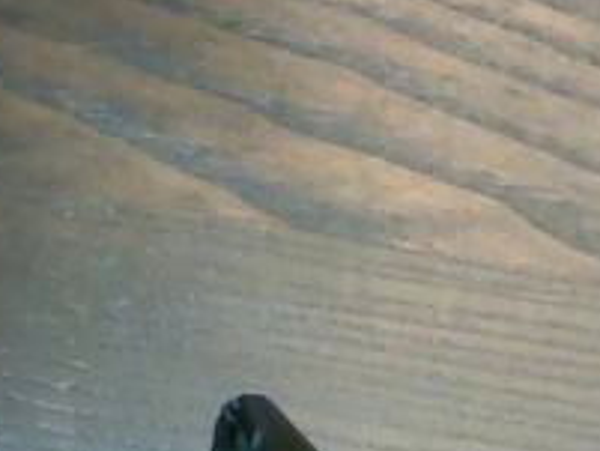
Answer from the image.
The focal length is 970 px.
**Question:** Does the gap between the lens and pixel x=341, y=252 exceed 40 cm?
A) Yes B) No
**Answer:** B) No

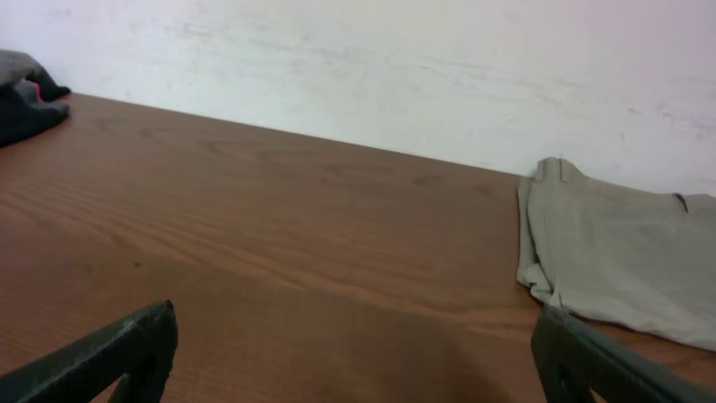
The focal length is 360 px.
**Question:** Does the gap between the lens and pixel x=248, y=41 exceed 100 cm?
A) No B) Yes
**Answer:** A) No

